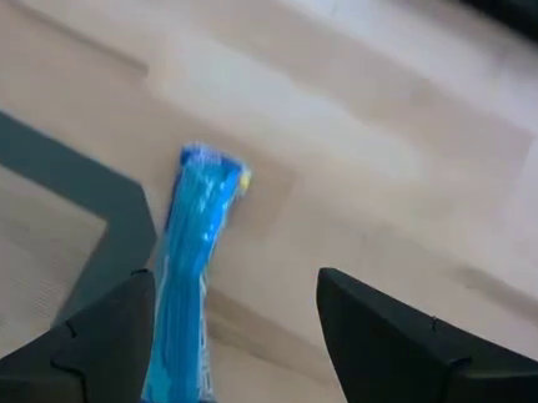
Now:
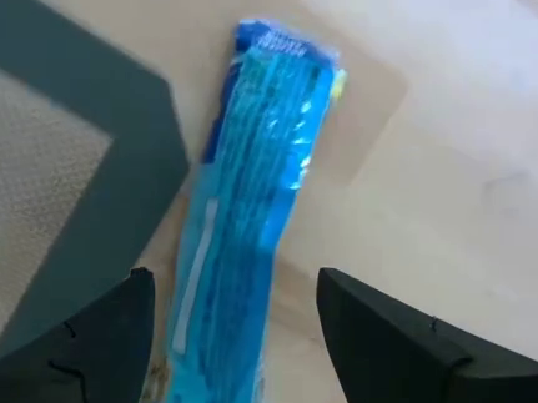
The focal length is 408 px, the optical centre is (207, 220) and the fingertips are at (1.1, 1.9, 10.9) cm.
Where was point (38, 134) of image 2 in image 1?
[61, 220]
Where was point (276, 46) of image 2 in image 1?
[201, 158]
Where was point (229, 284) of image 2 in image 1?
[176, 301]
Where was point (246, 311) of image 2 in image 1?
[186, 316]
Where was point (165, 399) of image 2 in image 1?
[143, 392]
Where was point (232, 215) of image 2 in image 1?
[177, 258]
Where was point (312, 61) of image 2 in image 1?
[223, 165]
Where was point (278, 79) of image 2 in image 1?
[205, 176]
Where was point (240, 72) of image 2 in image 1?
[182, 175]
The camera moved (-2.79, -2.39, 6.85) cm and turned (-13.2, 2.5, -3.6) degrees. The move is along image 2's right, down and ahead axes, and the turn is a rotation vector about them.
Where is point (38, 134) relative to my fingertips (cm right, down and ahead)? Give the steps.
Same point in image 1: (61, 220)
Lens distortion: small, but the shift is too small to rely on once the turn is undone
Depth ≈ 12.7 cm
Right of the camera = (x − centre x) × depth / focal length = (38 − 207) × 12.7 / 408 = -5.3 cm
Down from the camera = (y − centre y) × depth / focal length = (134 − 220) × 12.7 / 408 = -2.7 cm
From the fingertips = (right, down, depth) − fingertips = (-5.3, -2.7, 12.7) − (1.1, 1.9, 10.9) = (-6.4, -4.6, 1.8) cm
Between the fingers? no
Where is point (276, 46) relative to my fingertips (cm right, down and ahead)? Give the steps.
Same point in image 1: (201, 158)
Lens distortion: small
With the camera's turn undone = (201, 158) rotated by (13.2, -2.5, 3.6) degrees = (189, 55)
Shift in x = 189 − 276 = -87 px
Pixels from centre = 189 − 207 = -18 px
Depth = (focal length × move right − pixels from centre × move ahead) / shift = (408 × (-2.79) − (-18) × 6.85) / (-87) = (-1138.32 − (-123.3)) / (-87) = -1015.02 / (-87) = 11.7 cm
Right of the camera = (x − centre x) × depth / focal length = (276 − 207) × 11.7 / 408 = 2.0 cm
Down from the camera = (y − centre y) × depth / focal length = (46 − 220) × 11.7 / 408 = -5.0 cm
From the fingertips = (right, down, depth) − fingertips = (2.0, -5.0, 11.7) − (1.1, 1.9, 10.9) = (0.9, -6.9, 0.8) cm
Between the fingers? no
